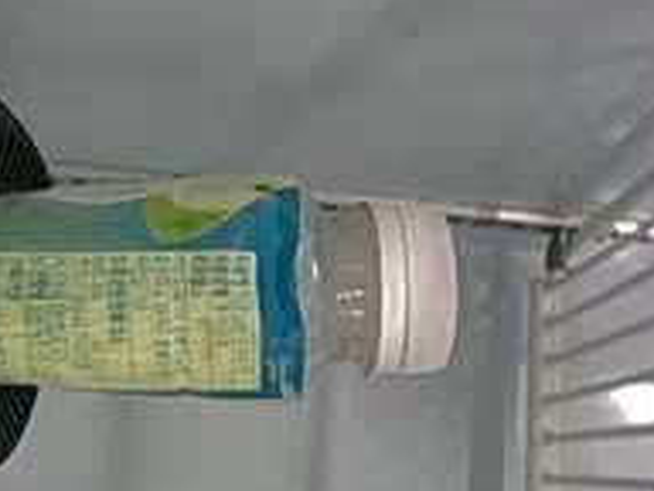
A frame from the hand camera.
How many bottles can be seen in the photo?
There is one bottle.
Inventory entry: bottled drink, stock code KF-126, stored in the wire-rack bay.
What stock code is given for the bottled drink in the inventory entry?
KF-126
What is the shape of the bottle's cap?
A short cylinder
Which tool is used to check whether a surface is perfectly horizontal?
A spirit level
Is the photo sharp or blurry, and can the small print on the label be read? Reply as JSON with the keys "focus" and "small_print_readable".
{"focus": "blurry", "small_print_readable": false}
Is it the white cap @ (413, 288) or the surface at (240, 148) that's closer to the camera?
the white cap @ (413, 288)
